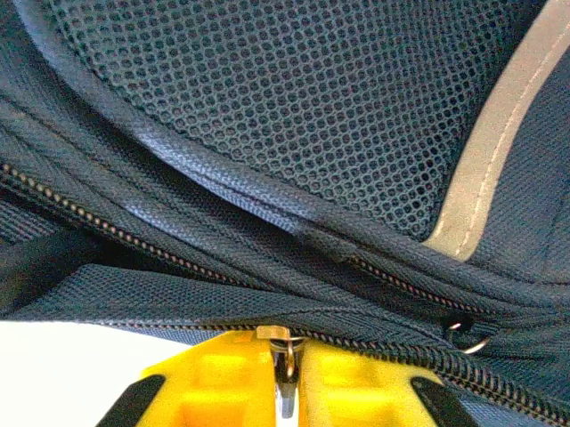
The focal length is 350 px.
Question: How far away does the spot at (219, 44) sit from the point where this was shot, in millimetres?
Answer: 84 millimeters

Question: Estimate how far from the lens the spot at (87, 84) is. [millimetres]
Answer: 79 millimeters

Question: What's the distance to the spot at (244, 119) from the camera position, in millimetres?
Answer: 84 millimeters

Question: Can you estimate how far the spot at (244, 119) is from the spot at (192, 41), in millimetres?
Answer: 22 millimeters

Question: Determine the distance from the spot at (279, 148) to the spot at (347, 90). [millimetres]
Answer: 23 millimeters

Question: Would the spot at (95, 73) be more than 32 millimeters from the camera in this shot?
Answer: yes

